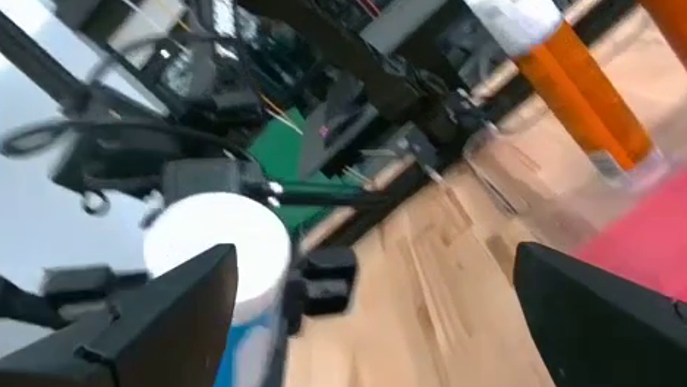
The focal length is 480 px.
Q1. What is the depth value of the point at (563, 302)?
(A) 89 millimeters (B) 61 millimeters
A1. A

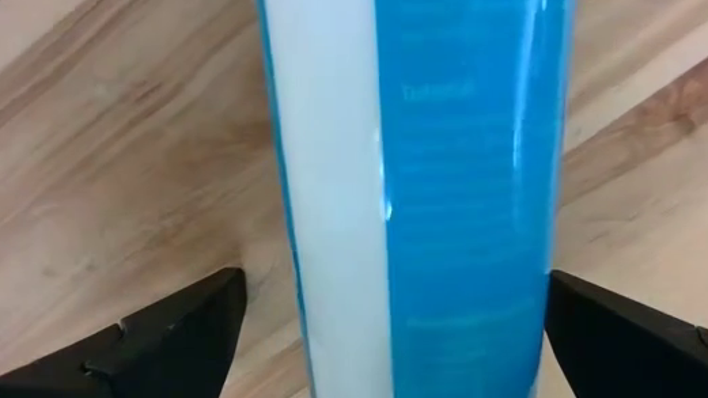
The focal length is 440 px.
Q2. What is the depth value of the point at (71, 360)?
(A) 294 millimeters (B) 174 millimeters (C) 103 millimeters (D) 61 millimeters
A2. D

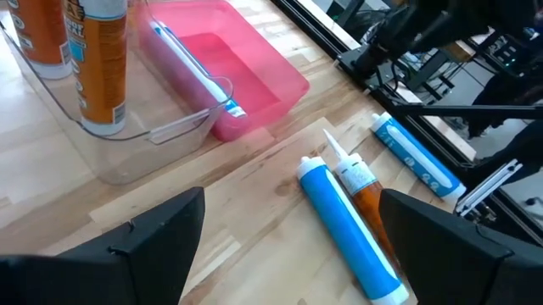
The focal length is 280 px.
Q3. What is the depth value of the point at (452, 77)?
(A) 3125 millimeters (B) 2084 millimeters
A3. A

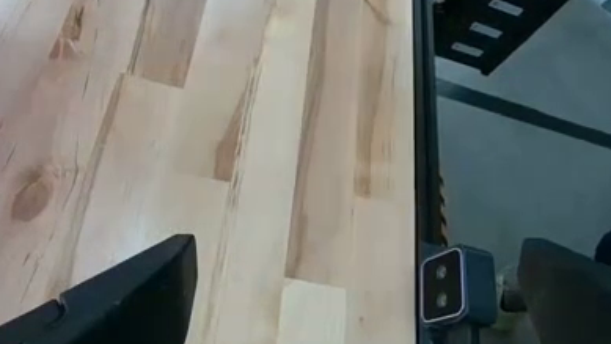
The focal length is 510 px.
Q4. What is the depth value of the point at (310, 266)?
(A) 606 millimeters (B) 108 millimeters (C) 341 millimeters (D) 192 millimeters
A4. C

